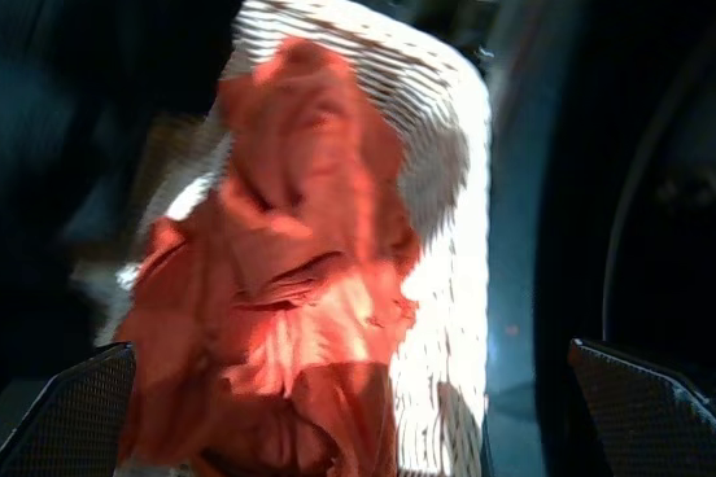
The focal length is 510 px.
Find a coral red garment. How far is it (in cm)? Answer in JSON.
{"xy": [270, 316], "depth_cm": 21.6}
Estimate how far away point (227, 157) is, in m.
0.252
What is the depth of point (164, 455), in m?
0.202
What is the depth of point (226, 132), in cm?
26.8
